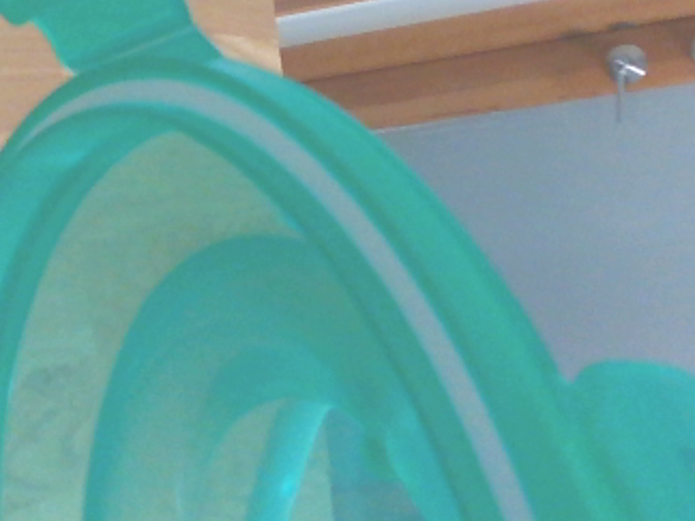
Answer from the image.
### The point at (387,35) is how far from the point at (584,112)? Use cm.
37.8 cm

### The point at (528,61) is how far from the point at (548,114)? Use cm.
10.1 cm

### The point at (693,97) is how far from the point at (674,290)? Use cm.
32.9 cm

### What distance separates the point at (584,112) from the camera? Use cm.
226.3 cm

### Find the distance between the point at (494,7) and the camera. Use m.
2.225 m

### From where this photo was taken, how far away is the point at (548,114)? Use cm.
228.6 cm

